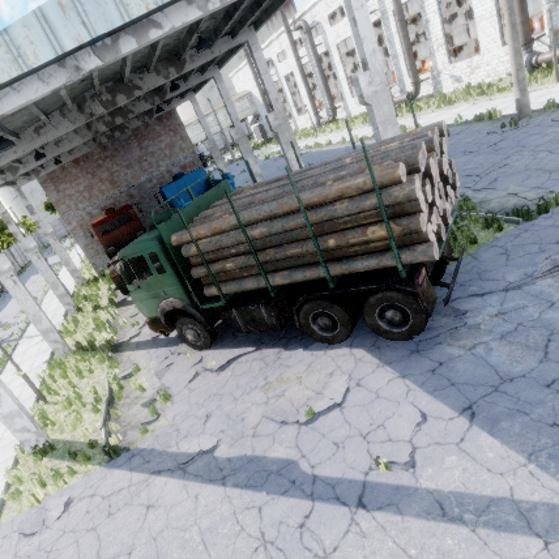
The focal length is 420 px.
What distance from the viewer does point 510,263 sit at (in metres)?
10.3

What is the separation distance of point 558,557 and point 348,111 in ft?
158

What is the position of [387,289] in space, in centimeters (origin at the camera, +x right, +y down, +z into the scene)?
(210, 25, 875)

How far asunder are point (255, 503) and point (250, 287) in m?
4.80

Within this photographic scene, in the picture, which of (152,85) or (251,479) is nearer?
(251,479)

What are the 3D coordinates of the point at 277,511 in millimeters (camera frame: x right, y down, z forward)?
(-40, 3687, 6308)

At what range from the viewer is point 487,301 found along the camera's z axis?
30.6 ft

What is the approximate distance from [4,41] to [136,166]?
2154cm

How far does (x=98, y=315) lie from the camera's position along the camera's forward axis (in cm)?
1971

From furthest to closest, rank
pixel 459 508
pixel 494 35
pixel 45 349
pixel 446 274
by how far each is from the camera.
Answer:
1. pixel 494 35
2. pixel 45 349
3. pixel 446 274
4. pixel 459 508

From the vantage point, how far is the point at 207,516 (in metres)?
6.66

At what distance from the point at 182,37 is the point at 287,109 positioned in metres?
55.7

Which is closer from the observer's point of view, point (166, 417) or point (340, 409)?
point (340, 409)

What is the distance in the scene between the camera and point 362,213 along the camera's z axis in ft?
26.5

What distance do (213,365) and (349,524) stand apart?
19.8ft

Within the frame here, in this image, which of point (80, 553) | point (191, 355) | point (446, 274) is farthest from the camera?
point (191, 355)

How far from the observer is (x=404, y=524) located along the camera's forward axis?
549cm

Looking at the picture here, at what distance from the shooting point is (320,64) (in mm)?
46648

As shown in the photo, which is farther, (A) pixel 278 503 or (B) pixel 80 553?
(B) pixel 80 553

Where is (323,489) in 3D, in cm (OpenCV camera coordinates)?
(67, 333, 641)

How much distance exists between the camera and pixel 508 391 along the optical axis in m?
6.96

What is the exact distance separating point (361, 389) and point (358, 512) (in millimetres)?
2676

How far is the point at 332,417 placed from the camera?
25.6 feet
